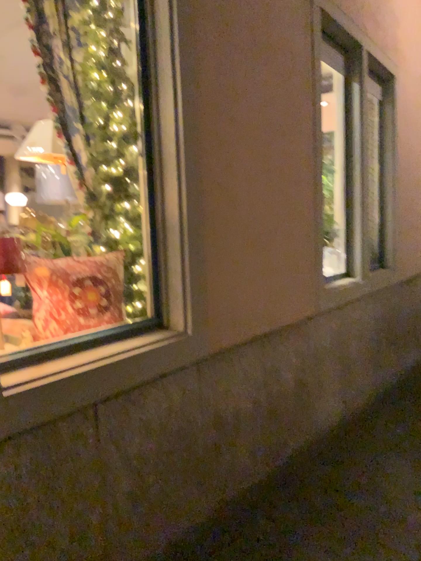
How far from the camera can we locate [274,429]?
2793 mm

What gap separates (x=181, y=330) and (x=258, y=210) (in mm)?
920

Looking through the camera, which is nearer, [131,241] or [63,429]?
[63,429]

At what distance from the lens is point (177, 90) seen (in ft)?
6.93

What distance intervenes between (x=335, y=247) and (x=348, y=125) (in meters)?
1.11

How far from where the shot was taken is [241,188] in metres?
2.55

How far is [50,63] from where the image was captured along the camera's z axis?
218cm

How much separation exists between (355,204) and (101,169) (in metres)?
2.83

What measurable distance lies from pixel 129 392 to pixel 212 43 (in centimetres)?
170

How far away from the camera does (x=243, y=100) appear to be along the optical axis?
2549 mm

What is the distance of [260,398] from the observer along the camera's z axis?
2.68m

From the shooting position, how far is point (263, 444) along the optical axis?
2.68 metres

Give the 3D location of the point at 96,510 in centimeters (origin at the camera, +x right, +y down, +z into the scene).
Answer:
(-41, 86, 170)

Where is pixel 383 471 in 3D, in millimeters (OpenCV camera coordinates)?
(1115, 1260, 3000)

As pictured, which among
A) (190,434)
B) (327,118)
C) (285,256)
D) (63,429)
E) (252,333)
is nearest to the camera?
(63,429)

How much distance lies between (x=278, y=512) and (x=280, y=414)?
0.57 m

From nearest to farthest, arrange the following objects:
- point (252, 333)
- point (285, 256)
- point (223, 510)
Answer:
point (223, 510), point (252, 333), point (285, 256)

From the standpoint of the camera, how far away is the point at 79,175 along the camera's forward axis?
231cm

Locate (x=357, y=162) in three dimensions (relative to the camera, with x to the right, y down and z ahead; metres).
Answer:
(1.36, -1.03, 4.32)

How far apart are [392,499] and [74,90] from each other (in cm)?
275

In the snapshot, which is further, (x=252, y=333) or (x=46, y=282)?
(x=252, y=333)

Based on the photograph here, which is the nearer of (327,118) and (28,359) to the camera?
(28,359)

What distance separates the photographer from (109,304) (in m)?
2.08
